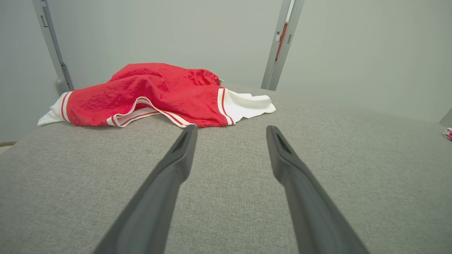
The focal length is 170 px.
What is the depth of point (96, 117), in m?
0.271
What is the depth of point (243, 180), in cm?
22.4
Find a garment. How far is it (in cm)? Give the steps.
Location: (151, 89)
Opposite edges: (62, 94), (267, 96)
Span in the image = √((267 − 62)² + (96 − 94)²) = 205 px
Real span ≈ 37.2 cm
Distance = focal length × real span ÷ span in the image = 170 × 37.2 ÷ 205 = 30.8 cm
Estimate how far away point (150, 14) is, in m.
0.710
